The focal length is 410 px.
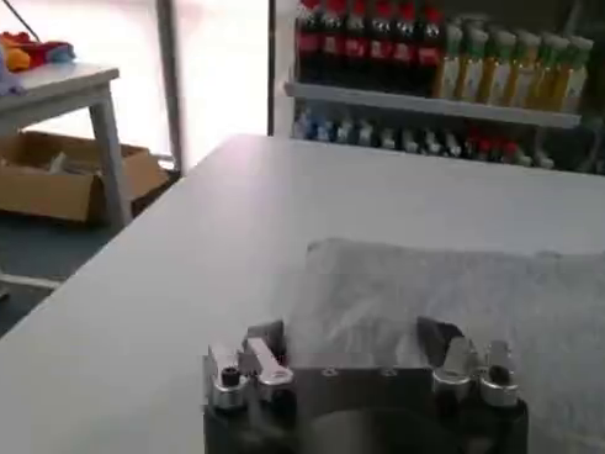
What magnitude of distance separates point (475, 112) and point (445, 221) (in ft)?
3.13

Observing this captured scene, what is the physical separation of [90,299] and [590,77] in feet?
4.53

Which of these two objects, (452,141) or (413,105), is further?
(452,141)

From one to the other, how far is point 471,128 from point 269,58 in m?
0.72

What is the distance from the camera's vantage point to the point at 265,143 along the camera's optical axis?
53.7 centimetres

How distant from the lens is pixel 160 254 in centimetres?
30.2

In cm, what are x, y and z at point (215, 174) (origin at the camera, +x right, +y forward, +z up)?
(-9.1, 43.7, 5.5)

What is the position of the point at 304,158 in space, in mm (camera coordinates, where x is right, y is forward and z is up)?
(4, 496, 83)

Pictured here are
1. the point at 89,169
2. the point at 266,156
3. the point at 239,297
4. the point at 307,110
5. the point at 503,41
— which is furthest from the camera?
the point at 89,169

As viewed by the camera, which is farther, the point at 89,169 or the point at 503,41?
the point at 89,169

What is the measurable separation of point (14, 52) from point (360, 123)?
95.2 centimetres

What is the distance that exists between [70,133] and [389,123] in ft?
5.65

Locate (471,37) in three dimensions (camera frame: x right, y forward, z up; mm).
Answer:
(489, 1146, 546)

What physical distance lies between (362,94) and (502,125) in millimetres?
546

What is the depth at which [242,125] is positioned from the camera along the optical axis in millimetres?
2005

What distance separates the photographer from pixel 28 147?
2134 mm

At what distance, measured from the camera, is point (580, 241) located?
0.35 metres

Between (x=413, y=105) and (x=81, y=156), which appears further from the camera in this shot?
(x=81, y=156)

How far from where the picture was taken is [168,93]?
1.95m

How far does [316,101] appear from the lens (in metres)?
1.52

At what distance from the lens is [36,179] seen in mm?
1797

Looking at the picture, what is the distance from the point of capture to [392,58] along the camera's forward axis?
118.0 cm

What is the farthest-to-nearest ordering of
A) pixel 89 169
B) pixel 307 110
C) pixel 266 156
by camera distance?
1. pixel 89 169
2. pixel 307 110
3. pixel 266 156
